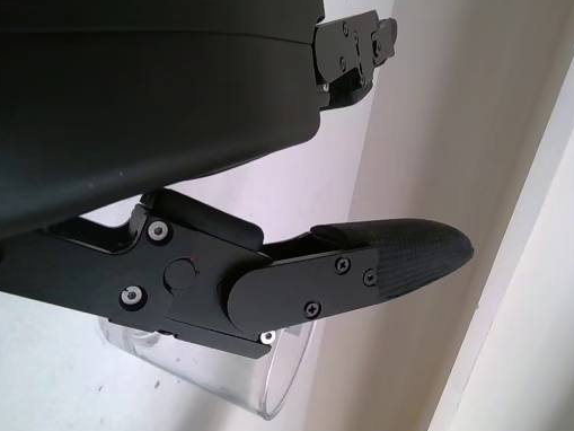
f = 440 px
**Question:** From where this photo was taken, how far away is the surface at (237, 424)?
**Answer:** Around 0.416 metres.

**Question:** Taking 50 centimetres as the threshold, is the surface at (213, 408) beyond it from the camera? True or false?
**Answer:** False

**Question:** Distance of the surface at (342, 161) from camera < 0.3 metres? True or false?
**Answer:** False

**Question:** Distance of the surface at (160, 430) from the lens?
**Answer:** Estimated at 0.303 metres.

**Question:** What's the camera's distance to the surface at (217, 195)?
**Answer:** 0.297 metres from the camera.

